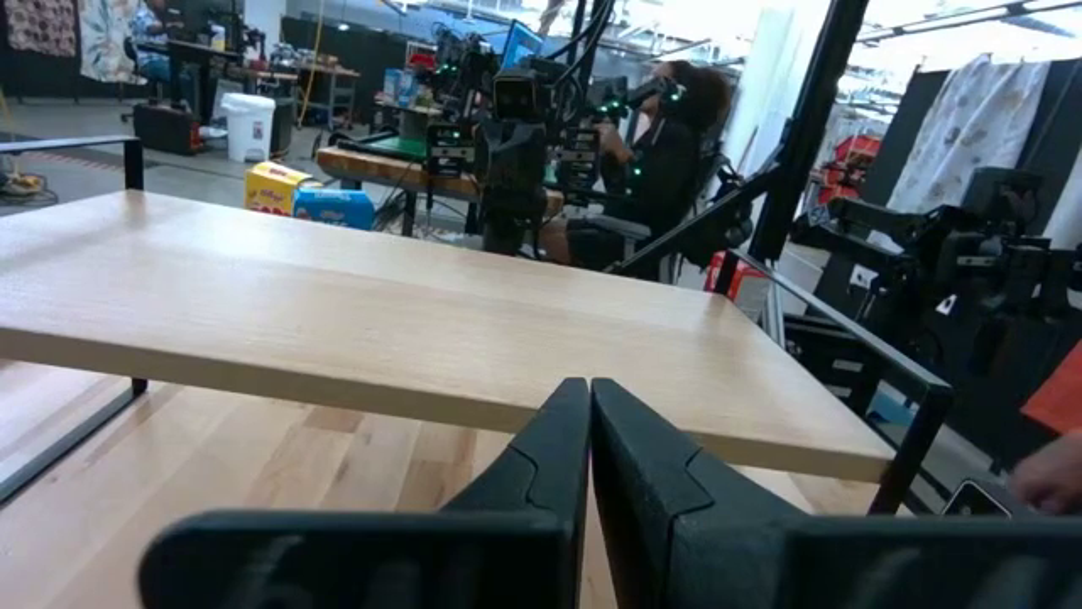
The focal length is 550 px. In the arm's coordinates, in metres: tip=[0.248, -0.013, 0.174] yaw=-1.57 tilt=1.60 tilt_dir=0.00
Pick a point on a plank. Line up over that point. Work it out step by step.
Plank: pixel (163, 288)
Going straight down, the gripper lands at: (554, 577)
Offset right in the image ~ -0.158 m
Offset up in the image ~ 0.109 m
Image right, in the arm's axes = (cos(yaw), sin(yaw)) = (cos(-1.57), sin(-1.57)) = (0.001, -1.000)
Image up, in the arm's axes = (-sin(yaw), cos(yaw)) = (1.000, 0.001)
Move = offset right * image right + offset up * image up = -0.158 * (0.001, -1.000) + 0.109 * (1.000, 0.001) = (0.109, 0.158) m
Goal = tip + move = (0.248, -0.013) + (0.109, 0.158) = (0.357, 0.145) m
Length of the move = sqrt(0.109**2 + 0.158**2) = 0.192 m
Lined up before the move (within 0.02 m)? 0.192 >= 0.02, so no
